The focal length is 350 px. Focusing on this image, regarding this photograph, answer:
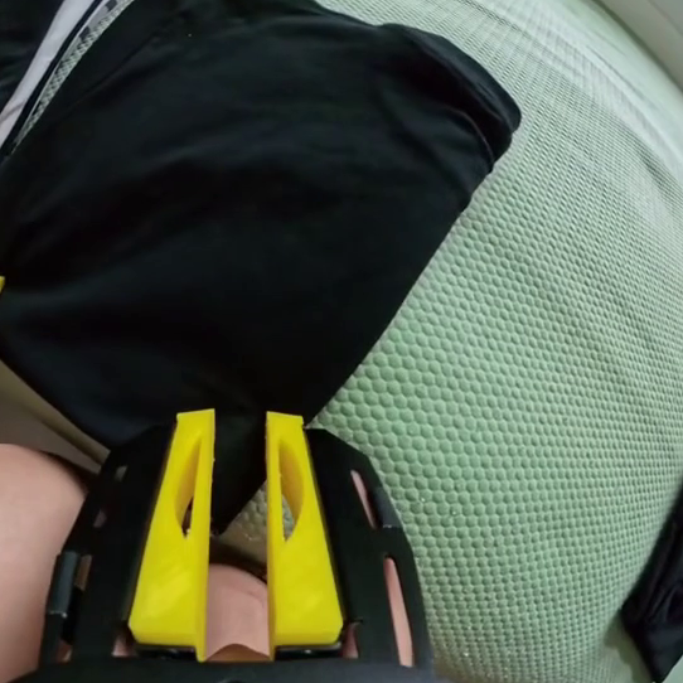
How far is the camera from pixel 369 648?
4.9 centimetres

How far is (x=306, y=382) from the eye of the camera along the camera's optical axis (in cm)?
16.7

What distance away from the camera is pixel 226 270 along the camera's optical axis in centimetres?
15.8

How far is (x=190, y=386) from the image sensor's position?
152 mm

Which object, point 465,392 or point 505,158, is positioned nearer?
point 465,392

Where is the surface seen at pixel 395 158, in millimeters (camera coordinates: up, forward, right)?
(100, 188, 33)

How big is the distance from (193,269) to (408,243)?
0.108 m

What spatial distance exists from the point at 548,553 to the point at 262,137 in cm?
28.7

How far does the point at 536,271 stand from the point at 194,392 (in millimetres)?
215

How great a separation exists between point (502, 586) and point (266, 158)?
10.62 inches

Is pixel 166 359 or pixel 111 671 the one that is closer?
pixel 111 671

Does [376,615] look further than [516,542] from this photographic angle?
No

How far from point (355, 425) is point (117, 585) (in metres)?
0.132

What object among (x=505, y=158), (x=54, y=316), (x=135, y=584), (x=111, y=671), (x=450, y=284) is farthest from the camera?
(x=505, y=158)

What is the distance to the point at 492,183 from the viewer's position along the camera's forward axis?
223 mm

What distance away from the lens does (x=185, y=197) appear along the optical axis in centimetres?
16.0

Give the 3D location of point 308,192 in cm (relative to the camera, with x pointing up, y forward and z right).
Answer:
(7.5, 17.3, -1.3)

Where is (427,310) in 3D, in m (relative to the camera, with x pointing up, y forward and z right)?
(0.017, 0.190, 0.046)

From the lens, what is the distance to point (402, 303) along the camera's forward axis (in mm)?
188

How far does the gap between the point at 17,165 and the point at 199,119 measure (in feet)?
0.369

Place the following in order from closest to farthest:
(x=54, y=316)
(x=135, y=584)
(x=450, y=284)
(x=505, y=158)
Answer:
(x=135, y=584)
(x=54, y=316)
(x=450, y=284)
(x=505, y=158)

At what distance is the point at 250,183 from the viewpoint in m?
0.167

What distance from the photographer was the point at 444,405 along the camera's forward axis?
182 mm
